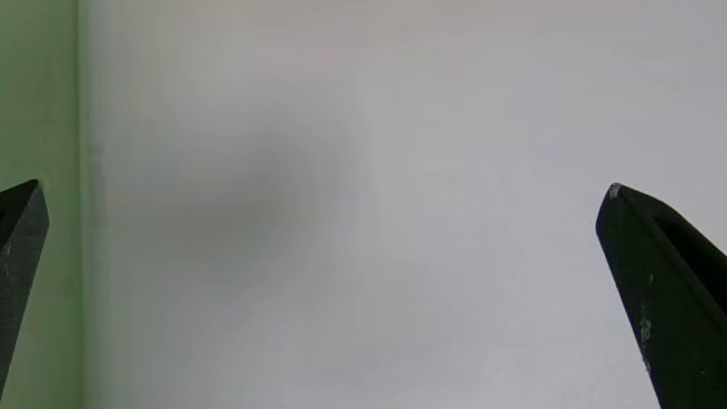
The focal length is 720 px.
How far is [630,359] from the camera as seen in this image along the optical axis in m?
0.296

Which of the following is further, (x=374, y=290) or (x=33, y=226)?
(x=374, y=290)

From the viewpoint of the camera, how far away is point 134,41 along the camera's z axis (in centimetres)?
29.0

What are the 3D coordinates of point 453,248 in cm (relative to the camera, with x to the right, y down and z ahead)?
(3.5, 1.8, 29.4)

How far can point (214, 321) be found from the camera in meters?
0.276

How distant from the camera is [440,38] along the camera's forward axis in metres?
0.307

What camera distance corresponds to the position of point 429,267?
0.291 metres

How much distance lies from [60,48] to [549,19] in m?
0.202

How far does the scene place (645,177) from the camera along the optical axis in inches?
12.16

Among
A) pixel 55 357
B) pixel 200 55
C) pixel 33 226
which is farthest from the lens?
pixel 200 55

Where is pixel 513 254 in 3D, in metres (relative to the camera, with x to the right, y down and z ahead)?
(0.058, 0.020, 0.297)

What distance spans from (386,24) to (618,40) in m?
0.096

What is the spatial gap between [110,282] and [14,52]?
10.3 centimetres

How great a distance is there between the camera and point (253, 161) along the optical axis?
0.946 feet

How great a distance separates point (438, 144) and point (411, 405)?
104mm

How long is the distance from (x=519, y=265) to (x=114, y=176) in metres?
0.165

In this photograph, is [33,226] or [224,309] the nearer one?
[33,226]

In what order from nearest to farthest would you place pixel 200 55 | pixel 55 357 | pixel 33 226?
pixel 33 226 → pixel 55 357 → pixel 200 55

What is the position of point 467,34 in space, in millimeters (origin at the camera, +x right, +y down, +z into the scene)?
(41, -70, 309)

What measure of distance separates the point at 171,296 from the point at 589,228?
16.8 cm

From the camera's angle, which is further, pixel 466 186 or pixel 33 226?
pixel 466 186

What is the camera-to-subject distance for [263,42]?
0.974 ft

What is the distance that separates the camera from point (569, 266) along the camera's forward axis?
0.299 meters
